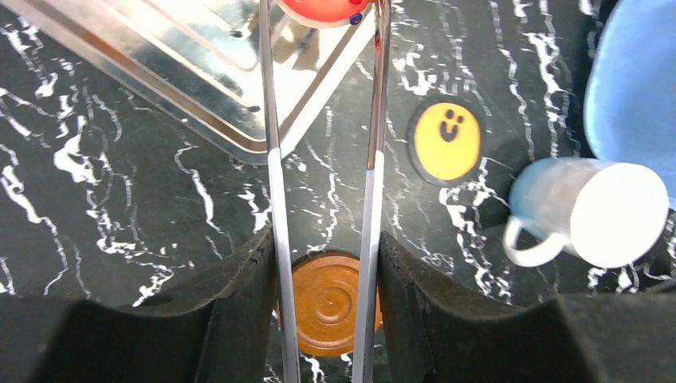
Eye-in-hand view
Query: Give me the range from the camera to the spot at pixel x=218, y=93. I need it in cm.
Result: 29.8
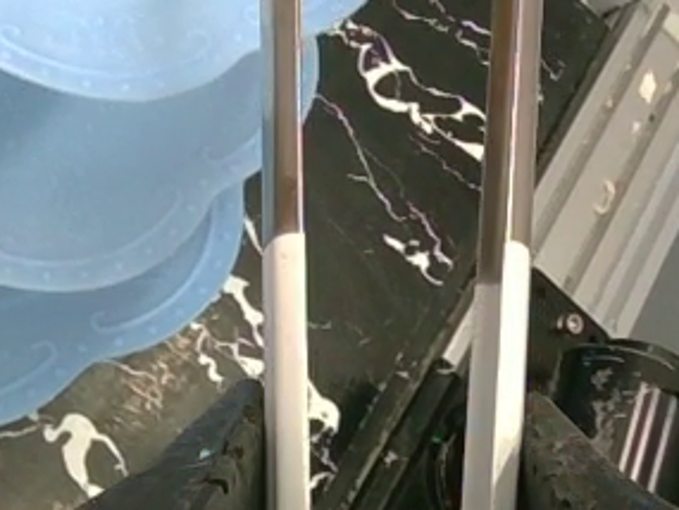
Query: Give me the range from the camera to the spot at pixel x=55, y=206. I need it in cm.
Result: 29.2
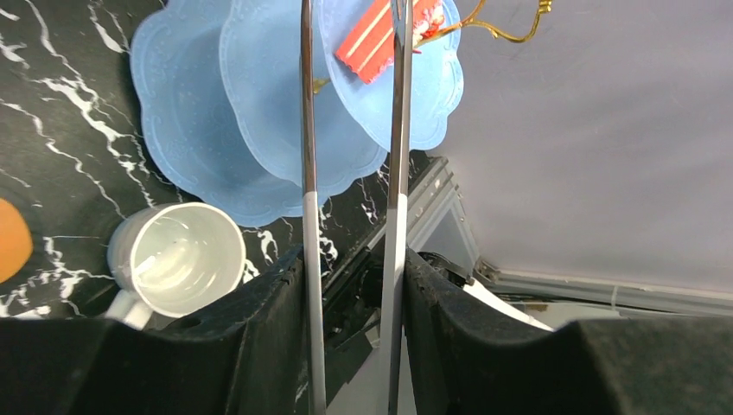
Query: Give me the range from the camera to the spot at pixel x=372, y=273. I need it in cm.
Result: 52.6
